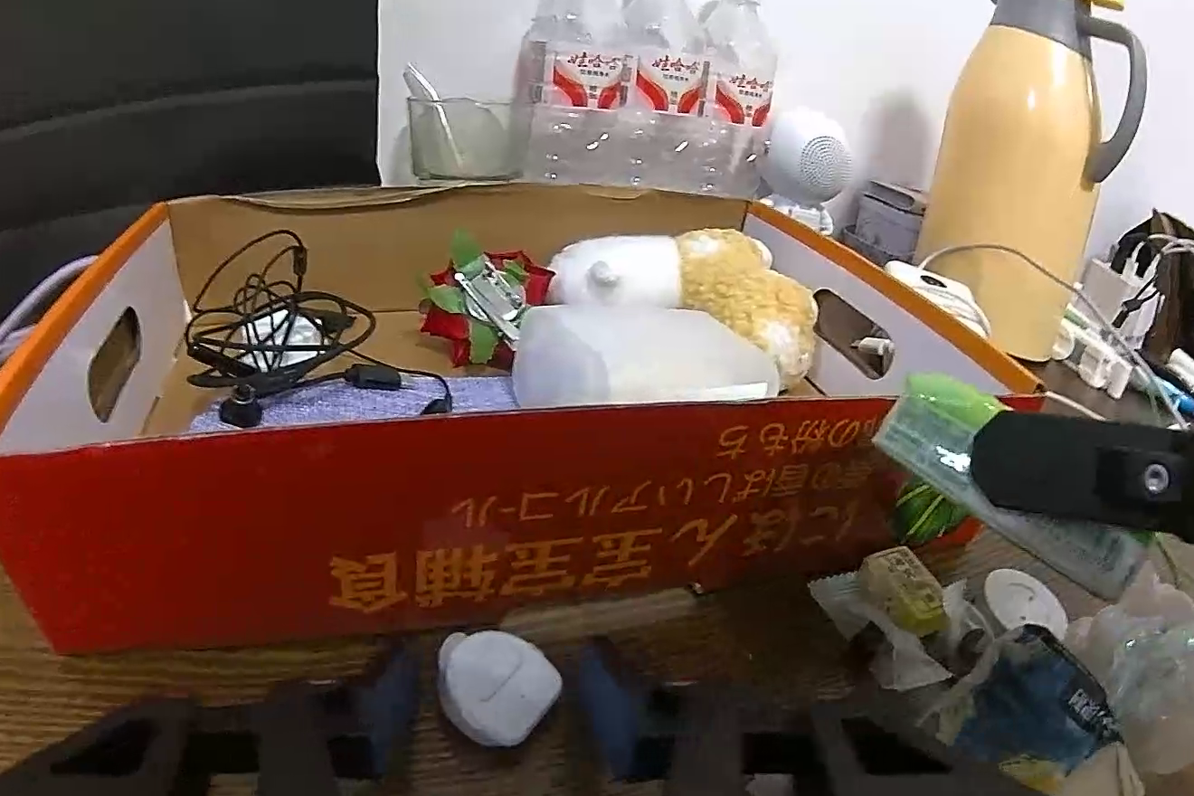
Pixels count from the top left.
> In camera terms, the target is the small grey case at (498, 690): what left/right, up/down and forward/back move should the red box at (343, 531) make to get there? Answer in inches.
right by 1.4, down by 1.5, forward by 0.2
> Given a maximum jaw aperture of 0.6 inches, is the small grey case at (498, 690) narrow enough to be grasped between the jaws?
no
